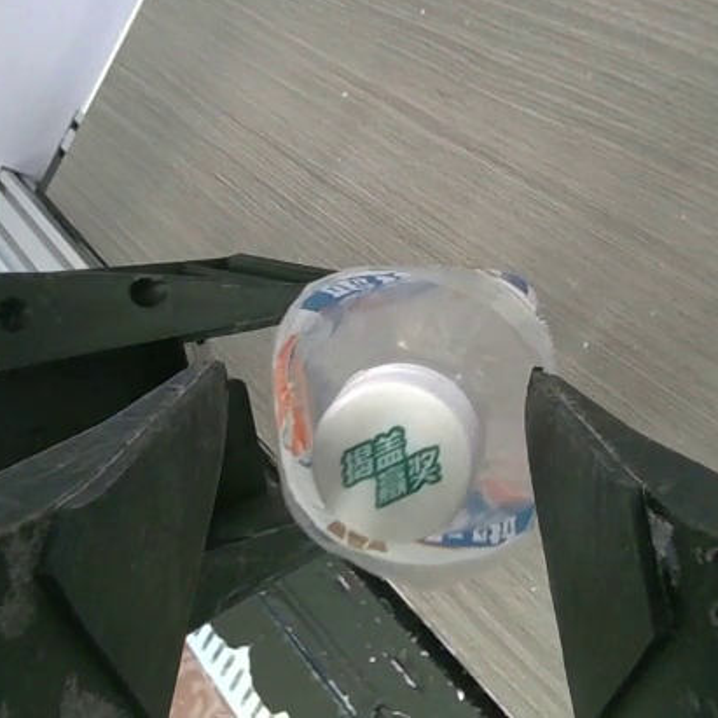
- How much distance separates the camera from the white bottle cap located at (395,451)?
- 13.2 centimetres
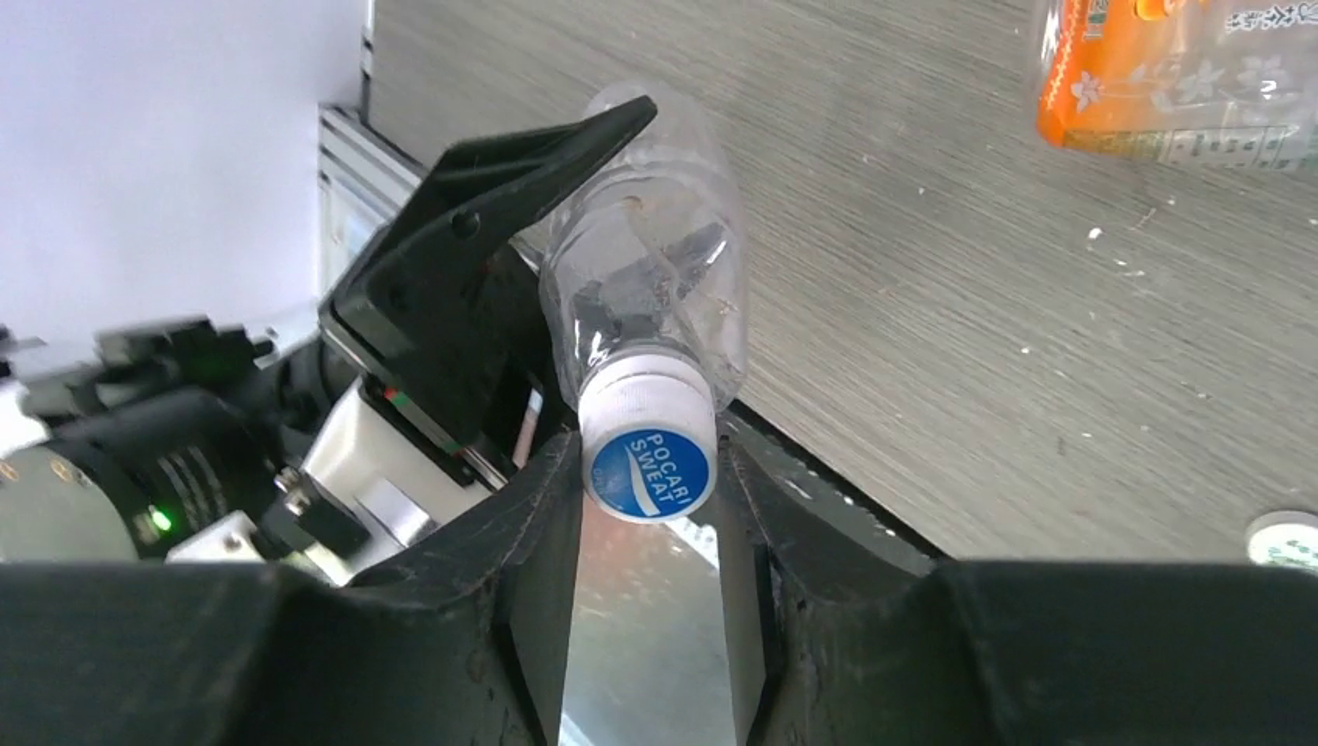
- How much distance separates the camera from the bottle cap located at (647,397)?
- 14.2 centimetres
